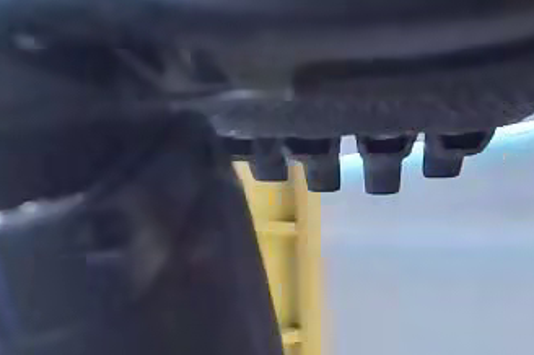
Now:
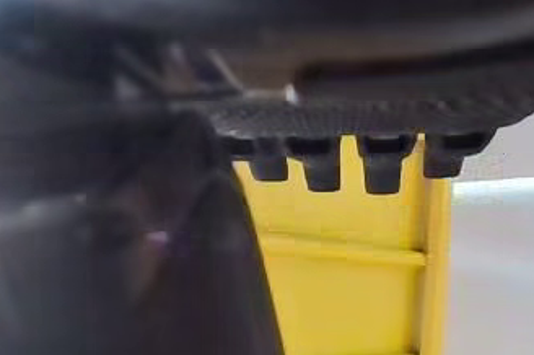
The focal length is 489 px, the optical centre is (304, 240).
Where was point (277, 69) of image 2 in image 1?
on the gripper
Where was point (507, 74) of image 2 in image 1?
on the gripper
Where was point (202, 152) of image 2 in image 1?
on the gripper
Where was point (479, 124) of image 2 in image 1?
on the gripper
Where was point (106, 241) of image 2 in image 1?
on the gripper
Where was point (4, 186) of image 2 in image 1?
on the gripper
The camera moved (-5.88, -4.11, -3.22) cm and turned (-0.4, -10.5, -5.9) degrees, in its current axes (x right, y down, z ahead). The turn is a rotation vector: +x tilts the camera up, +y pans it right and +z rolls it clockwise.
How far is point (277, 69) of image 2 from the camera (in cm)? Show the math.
In image 1: it moves with the camera, so can't triangulate
Estimated depth ≈ 6.2 cm
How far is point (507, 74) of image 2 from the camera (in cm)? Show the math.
In image 1: it moves with the camera, so can't triangulate
Estimated depth ≈ 6.5 cm
